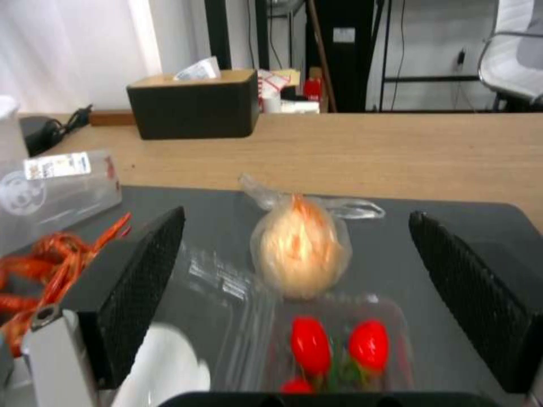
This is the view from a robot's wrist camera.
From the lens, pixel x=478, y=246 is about 8.8 cm away.
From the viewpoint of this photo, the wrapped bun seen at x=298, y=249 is 23.9 cm away.
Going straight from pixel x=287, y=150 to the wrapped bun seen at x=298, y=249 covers 24.9 cm.
